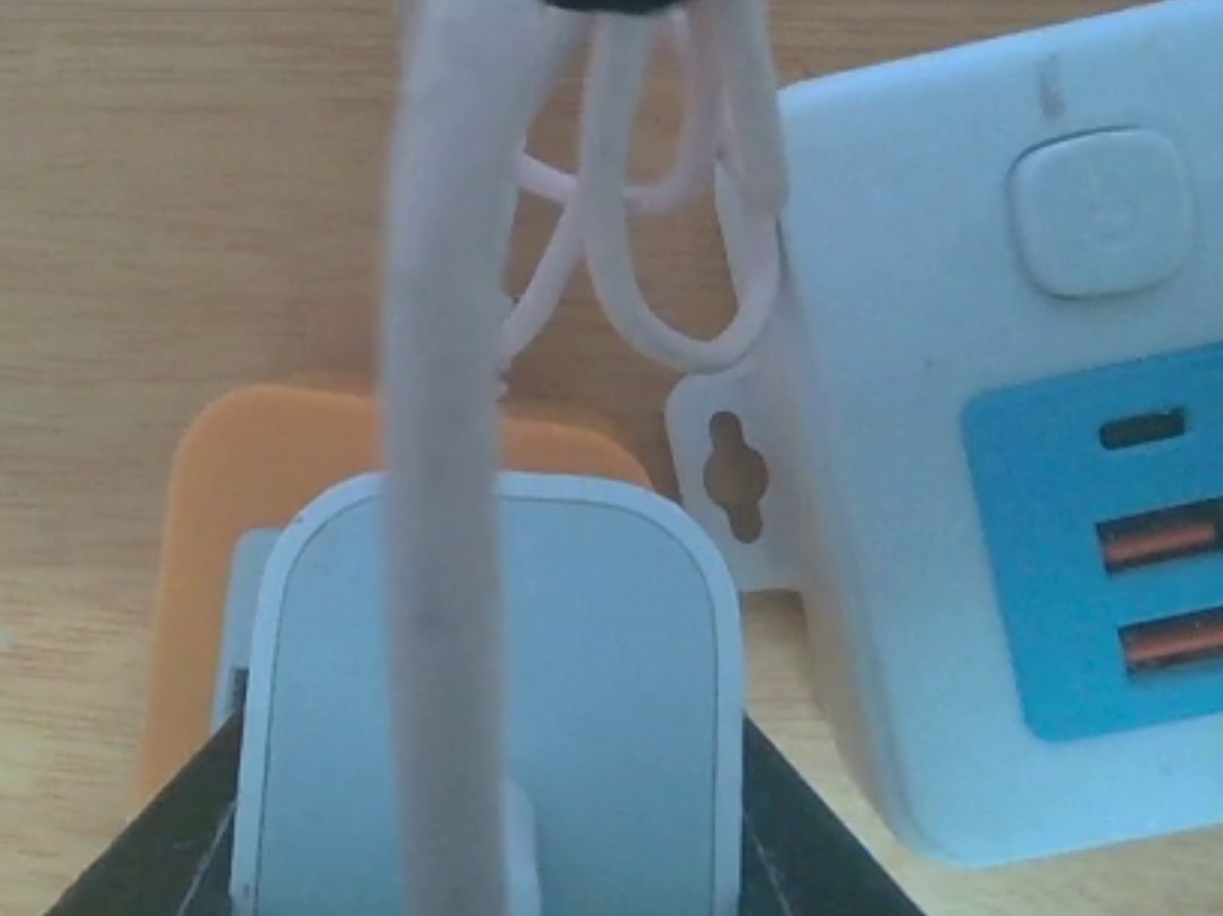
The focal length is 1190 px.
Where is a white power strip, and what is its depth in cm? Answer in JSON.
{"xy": [1050, 512], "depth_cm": 11.0}
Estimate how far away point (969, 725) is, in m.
0.111
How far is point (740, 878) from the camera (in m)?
0.072
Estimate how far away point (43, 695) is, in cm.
14.9
